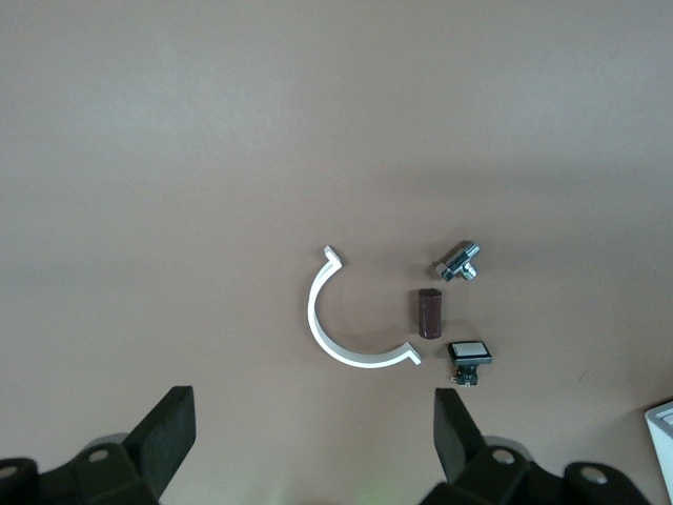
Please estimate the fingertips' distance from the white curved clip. Approximately 40.0 centimeters
